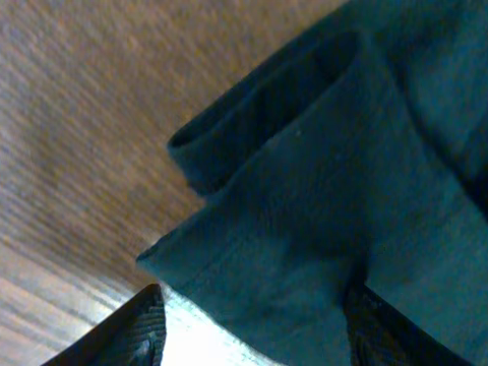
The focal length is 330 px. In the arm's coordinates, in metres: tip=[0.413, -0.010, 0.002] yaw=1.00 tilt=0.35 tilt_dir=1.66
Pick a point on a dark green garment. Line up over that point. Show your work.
Dark green garment: pixel (382, 157)
Going straight down, the gripper lands at: (254, 300)
Offset right in the image ≈ 0.028 m
Offset up in the image ≈ 0.043 m
Image right, in the arm's axes = (cos(yaw), sin(yaw)) = (cos(1.00), sin(1.00)) = (0.540, 0.841)
Image up, in the arm's axes = (-sin(yaw), cos(yaw)) = (-0.841, 0.540)
Move = offset right × image right + offset up × image up = 0.028 × (0.540, 0.841) + 0.043 × (-0.841, 0.540) = (-0.021, 0.047) m
Goal = tip + move = (0.413, -0.010) + (-0.021, 0.047) = (0.392, 0.037) m
Distance to move = √((-0.021)² + 0.047²) = 0.051 m
Lined up already (within 0.02 m)? 0.051 ≥ 0.02, so no
